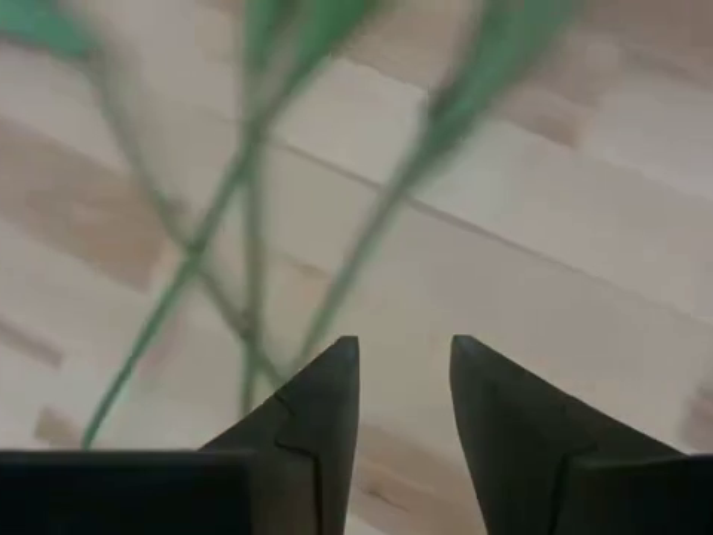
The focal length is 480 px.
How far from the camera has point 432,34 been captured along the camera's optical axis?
0.205m

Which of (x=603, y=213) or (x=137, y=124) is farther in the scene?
(x=137, y=124)

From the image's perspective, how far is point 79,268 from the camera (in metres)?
0.233

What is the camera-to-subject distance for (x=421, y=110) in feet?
0.672

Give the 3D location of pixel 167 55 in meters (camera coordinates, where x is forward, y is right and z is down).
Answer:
(0.227, -0.089, -0.099)

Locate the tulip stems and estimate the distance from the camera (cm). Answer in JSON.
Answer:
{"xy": [254, 193], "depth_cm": 21.8}

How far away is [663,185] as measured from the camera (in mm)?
187

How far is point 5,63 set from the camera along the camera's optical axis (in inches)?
9.58

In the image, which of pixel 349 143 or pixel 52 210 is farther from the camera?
pixel 52 210

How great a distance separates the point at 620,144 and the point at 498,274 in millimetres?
70

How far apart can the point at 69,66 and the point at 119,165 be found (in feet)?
0.189

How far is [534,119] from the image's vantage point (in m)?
0.196

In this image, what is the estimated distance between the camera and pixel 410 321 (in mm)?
204

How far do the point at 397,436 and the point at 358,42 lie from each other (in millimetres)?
170

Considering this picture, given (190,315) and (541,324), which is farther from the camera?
(190,315)

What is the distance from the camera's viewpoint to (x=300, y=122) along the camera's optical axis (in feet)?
0.704

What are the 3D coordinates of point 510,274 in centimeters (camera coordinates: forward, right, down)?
(19.7, 6.3, 0.3)

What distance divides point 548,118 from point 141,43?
189 millimetres
